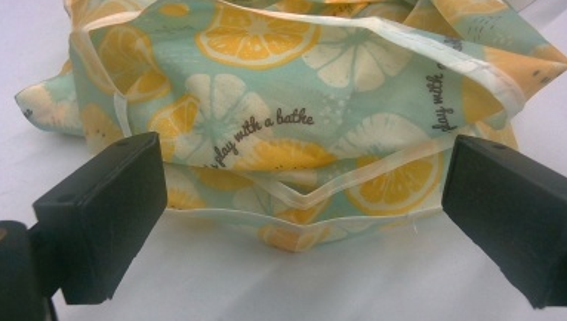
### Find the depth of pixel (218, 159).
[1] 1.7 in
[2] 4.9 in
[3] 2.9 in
2

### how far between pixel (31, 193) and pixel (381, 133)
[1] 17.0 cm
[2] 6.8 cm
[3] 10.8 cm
1

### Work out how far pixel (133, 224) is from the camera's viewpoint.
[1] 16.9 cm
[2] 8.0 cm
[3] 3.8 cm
2

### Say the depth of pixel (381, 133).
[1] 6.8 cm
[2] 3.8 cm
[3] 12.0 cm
3

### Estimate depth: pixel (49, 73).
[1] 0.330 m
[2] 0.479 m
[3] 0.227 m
3

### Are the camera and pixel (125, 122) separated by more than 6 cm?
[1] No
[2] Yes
2

